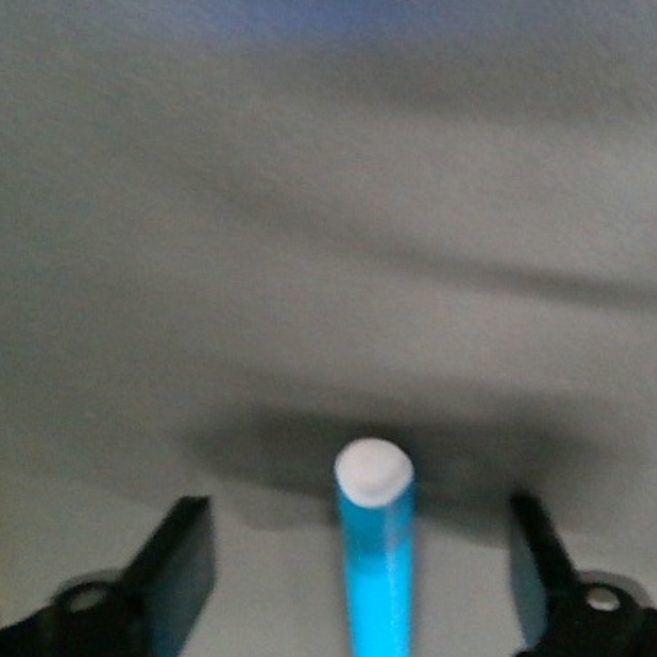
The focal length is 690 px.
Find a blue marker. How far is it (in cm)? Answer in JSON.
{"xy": [371, 467], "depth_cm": 13.5}
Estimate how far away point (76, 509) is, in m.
0.17
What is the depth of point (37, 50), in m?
0.10
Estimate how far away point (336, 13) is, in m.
0.09
